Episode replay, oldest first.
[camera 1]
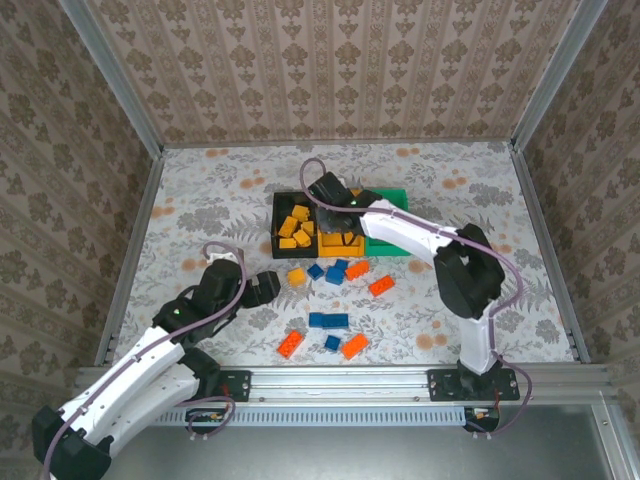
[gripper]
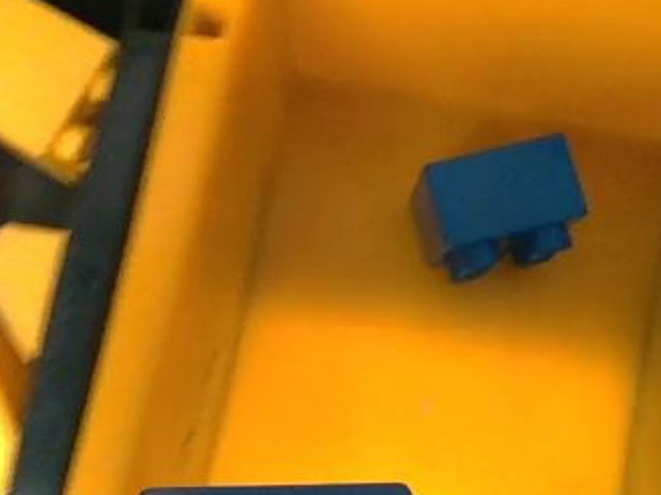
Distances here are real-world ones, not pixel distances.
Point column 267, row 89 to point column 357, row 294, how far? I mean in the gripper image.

5.8 cm.

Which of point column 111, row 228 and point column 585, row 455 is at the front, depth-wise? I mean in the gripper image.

Point column 111, row 228.

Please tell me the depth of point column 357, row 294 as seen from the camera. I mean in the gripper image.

19.9 cm.

